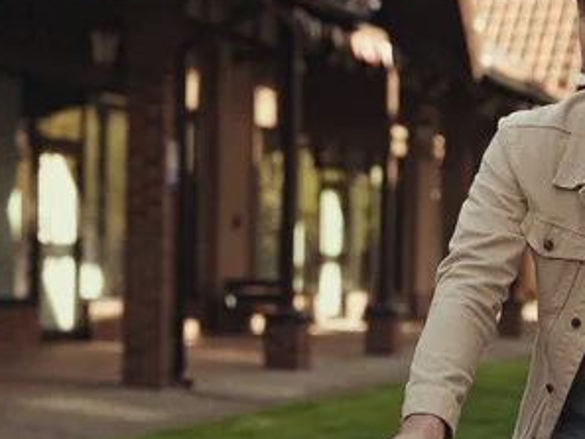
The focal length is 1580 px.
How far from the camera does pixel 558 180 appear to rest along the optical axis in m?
2.92

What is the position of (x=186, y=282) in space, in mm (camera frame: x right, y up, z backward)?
(-1421, -843, -21171)

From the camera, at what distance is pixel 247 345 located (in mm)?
19524

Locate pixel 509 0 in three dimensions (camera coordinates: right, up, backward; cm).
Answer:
(474, 479, -3453)

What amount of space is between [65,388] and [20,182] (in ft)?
15.7

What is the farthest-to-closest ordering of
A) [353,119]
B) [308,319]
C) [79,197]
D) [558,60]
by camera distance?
[558,60]
[353,119]
[79,197]
[308,319]

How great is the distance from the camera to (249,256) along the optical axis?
2267 cm

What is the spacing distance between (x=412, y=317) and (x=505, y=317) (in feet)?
16.0

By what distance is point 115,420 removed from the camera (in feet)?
37.5

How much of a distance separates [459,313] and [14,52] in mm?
14477

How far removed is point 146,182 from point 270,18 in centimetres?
862

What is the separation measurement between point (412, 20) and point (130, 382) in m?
11.2

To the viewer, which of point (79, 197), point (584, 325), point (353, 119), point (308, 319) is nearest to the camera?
point (584, 325)

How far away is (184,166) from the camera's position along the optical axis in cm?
1428

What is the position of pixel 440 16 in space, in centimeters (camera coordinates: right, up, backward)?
(213, 292, -2272)

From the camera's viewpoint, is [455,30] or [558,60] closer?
[455,30]

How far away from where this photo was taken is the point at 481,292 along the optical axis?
9.34ft

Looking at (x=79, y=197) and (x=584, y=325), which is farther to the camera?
(x=79, y=197)

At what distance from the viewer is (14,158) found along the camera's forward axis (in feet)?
57.3

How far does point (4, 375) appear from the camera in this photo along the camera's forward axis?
14628 millimetres

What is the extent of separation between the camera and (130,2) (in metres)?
13.5

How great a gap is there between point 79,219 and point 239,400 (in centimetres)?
666

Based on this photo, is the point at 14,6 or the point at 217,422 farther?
the point at 14,6
